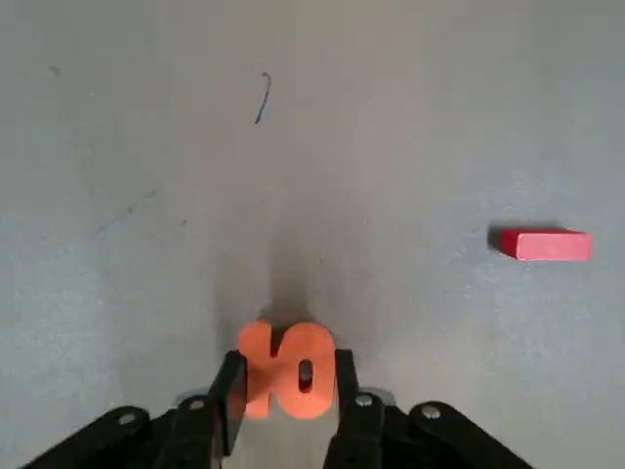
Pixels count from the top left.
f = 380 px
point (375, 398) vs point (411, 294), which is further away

point (411, 294)

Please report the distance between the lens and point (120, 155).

6.2 in

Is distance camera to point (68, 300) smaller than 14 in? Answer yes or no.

yes

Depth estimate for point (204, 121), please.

6.2 in

